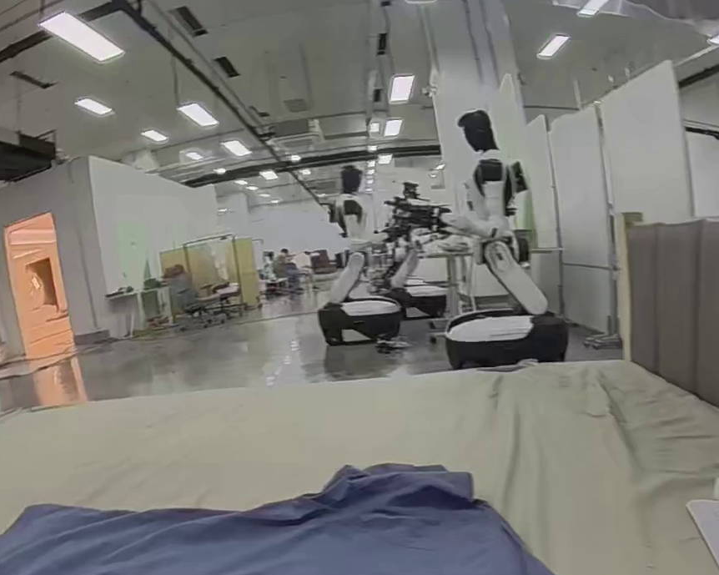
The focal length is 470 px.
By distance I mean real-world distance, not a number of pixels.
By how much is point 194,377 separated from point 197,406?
3.11 m

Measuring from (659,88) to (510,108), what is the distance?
1.52m

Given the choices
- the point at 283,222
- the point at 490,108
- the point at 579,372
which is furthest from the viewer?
the point at 283,222

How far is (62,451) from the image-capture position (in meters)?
0.80

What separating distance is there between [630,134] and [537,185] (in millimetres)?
1806

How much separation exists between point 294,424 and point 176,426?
0.26 m

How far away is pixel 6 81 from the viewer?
6.53 metres

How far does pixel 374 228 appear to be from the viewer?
4325 millimetres

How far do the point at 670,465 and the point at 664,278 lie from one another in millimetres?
527

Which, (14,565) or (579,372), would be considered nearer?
(14,565)

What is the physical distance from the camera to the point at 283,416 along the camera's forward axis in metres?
0.92

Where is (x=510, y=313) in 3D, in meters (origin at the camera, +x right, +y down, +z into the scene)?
(0.904, 0.126, 2.778)

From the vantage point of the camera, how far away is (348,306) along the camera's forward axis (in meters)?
4.21

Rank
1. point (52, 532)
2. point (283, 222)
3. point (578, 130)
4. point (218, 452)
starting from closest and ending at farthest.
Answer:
point (52, 532), point (218, 452), point (578, 130), point (283, 222)

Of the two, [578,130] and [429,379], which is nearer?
[429,379]

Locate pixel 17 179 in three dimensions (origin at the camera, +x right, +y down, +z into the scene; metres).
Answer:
(-5.670, -2.234, 6.732)

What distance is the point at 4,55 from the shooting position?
3909 millimetres

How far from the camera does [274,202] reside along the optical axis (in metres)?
8.51

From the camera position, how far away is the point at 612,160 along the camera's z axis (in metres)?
3.09

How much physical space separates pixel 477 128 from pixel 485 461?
8.074 ft

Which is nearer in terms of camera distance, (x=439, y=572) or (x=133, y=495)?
(x=439, y=572)

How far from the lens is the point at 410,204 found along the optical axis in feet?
8.40

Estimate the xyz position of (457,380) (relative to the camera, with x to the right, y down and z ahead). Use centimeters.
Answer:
(23.0, 21.0, 108.0)
